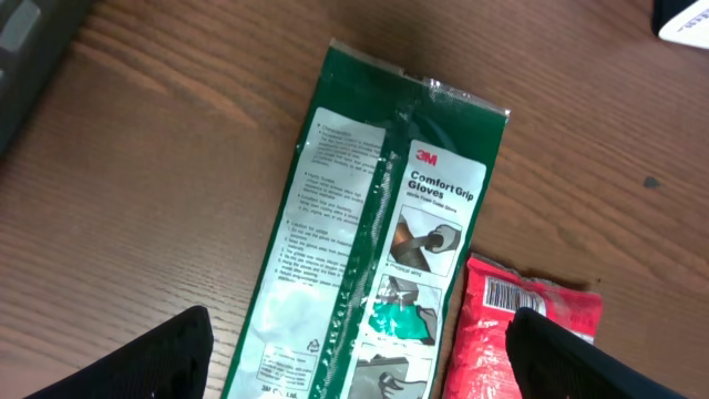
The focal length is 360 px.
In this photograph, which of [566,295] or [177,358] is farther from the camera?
[566,295]

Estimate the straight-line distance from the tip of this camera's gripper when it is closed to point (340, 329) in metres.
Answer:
0.148

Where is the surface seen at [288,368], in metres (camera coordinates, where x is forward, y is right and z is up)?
(0.228, -0.044, -0.107)

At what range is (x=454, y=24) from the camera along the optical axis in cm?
27.6

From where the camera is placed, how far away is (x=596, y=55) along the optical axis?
0.299 m

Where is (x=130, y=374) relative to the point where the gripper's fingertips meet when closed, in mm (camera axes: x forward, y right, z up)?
(-31, -40, 2)

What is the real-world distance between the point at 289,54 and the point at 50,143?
16.1cm

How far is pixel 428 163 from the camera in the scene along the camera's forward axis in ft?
0.822

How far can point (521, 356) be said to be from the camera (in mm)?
88

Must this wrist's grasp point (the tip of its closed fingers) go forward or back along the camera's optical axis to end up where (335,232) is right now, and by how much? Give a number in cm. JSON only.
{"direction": "forward", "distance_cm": 14.2}

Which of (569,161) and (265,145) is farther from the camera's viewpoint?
(569,161)

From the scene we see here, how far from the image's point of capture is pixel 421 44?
0.886 ft

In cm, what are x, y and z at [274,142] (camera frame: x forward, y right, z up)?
(24.6, -5.7, 4.0)

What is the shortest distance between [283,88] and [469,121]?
13.5cm

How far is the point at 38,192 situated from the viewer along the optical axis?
8.62 inches

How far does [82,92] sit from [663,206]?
1.471 ft

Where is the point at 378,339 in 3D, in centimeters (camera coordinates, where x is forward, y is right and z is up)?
(23.7, 1.4, -9.2)

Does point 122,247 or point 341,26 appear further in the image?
point 341,26

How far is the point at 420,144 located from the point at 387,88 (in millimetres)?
45

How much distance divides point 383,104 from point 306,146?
0.199 feet

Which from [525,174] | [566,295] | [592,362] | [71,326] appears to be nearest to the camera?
[592,362]

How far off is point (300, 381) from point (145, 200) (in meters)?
0.153

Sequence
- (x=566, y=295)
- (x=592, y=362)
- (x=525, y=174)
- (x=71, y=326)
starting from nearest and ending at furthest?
1. (x=592, y=362)
2. (x=71, y=326)
3. (x=566, y=295)
4. (x=525, y=174)

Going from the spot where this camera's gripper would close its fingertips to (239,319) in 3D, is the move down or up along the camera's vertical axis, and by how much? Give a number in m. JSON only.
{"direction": "down", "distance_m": 0.045}

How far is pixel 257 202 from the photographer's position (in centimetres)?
24.2

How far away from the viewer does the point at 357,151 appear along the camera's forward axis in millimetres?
243

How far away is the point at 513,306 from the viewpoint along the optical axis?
0.240m
